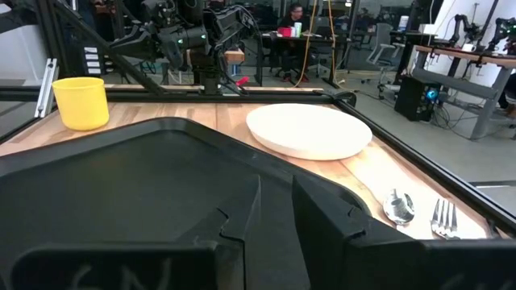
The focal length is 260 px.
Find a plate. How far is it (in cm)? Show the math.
Location: (310, 132)
Opposite edges: (248, 126), (371, 138)
Size in pixels = √((371 - 248)² + (138 - 126)²) = 124 px
True size ≈ 24.7 cm
Depth = focal length × true size / size in pixels = 260 × 24.7 / 124 = 51.8 cm
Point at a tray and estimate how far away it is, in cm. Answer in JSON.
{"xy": [121, 185], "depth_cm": 37.4}
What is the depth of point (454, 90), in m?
3.107
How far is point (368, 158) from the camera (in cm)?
49.2
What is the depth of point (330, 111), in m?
0.661
